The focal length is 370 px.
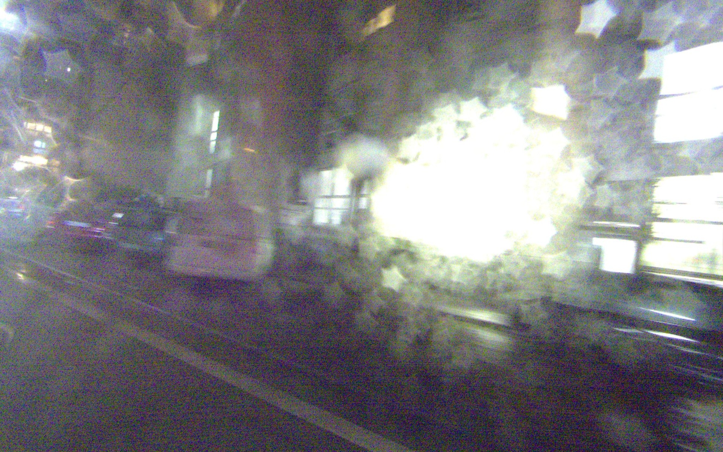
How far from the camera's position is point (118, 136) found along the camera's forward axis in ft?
102

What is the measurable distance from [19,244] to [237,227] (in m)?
7.01

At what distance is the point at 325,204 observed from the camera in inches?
772

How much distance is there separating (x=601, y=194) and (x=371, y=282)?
11.3 m

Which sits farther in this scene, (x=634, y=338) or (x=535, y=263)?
(x=535, y=263)

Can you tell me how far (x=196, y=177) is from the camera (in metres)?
28.0

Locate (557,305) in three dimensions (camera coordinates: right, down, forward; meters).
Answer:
(2.50, 0.85, 4.77)

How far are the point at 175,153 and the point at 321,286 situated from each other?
25463mm

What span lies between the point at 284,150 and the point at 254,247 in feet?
46.1

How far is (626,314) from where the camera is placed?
3836mm

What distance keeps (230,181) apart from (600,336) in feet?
59.0

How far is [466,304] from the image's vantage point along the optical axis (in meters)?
9.46

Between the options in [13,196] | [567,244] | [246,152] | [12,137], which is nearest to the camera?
[567,244]

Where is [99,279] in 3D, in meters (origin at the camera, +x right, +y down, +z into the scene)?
(-5.06, 0.80, 7.14)

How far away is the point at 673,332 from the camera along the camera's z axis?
11.2 feet

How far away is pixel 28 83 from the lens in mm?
20162

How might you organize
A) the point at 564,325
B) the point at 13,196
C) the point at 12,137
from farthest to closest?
1. the point at 12,137
2. the point at 13,196
3. the point at 564,325

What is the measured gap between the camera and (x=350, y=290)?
19.5 ft

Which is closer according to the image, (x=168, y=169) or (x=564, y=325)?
(x=564, y=325)

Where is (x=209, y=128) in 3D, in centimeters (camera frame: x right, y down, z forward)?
(-1096, -740, 2662)

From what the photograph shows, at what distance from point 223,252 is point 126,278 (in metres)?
2.34

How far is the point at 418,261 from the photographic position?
11158mm

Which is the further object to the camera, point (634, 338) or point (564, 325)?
point (564, 325)
